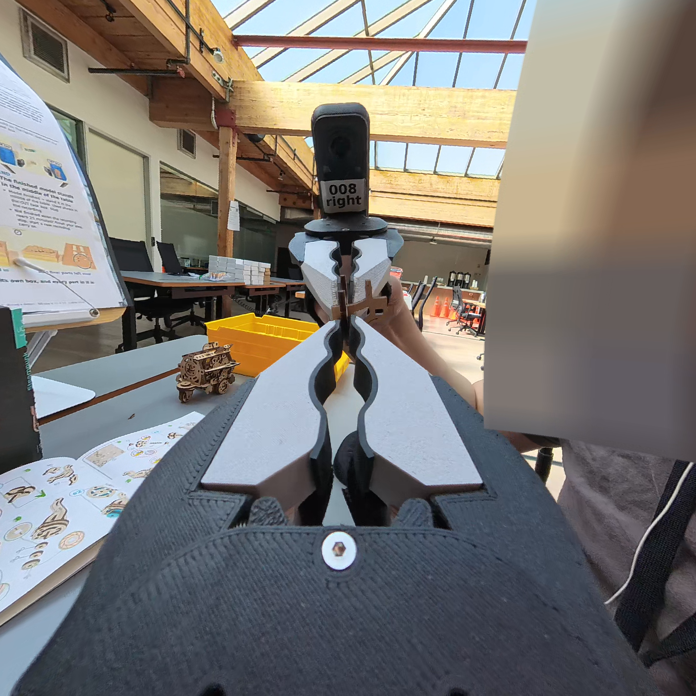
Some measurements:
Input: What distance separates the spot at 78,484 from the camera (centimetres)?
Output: 27.6 cm
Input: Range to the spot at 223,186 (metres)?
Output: 4.478 m
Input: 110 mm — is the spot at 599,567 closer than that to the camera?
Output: No
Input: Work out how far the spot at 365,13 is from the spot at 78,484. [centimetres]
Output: 681.1 cm
